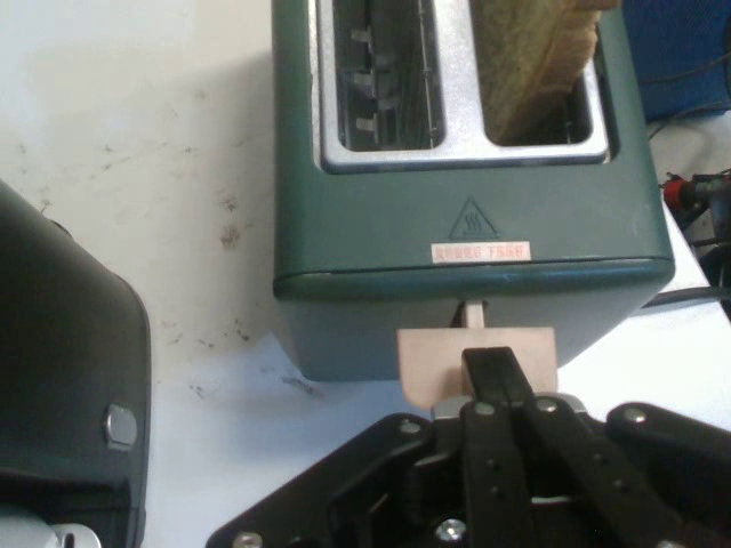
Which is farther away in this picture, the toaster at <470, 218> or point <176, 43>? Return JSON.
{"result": "point <176, 43>"}
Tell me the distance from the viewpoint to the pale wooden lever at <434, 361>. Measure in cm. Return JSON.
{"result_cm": 21.4}
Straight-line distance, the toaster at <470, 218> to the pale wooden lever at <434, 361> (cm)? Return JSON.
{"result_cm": 4.6}
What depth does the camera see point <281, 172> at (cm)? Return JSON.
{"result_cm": 22.4}
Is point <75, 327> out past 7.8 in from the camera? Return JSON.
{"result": true}
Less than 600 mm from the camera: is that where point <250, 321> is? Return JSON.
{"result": true}
